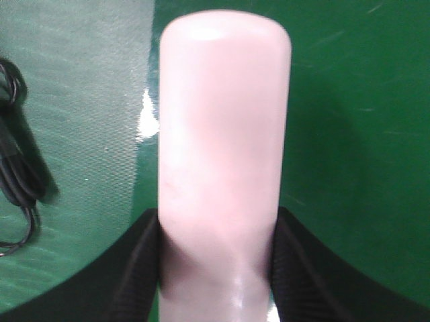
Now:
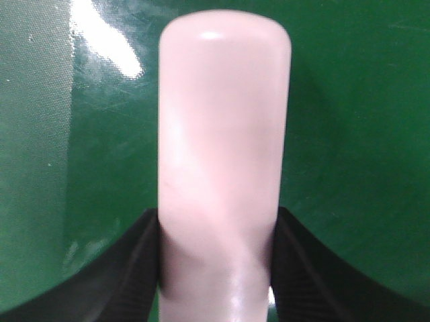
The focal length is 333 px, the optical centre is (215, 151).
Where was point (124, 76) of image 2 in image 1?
hidden
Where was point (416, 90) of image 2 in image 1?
[415, 180]
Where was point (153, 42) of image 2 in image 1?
hidden
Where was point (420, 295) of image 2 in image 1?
out of view
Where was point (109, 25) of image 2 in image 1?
hidden
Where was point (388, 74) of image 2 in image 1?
[389, 168]
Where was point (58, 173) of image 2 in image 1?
hidden
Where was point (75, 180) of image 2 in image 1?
hidden
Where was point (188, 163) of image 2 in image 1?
moved
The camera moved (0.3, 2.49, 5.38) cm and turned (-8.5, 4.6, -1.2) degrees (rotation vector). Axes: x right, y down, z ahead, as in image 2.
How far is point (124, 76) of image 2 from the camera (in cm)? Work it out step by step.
Same point in image 1: hidden, so can't triangulate
Estimated depth ≈ 20.8 cm
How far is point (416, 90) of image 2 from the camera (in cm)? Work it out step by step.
Same point in image 1: (415, 180)
Lens distortion: small
Corrected for the turn = (415, 180) rotated by (8.5, -4.6, 1.2) degrees = (380, 134)
Disparity in y = 134 − 90 = 44 px
Pixels from centre = 134 − 151 = -17 px
Depth = (focal length × move down − pixels from centre × move ahead) ÷ disparity = (333 × 2.49 − (-17) × 5.38) ÷ 44 = (829.17 − (-91.46)) ÷ 44 = 920.63 ÷ 44 = 20.9 cm
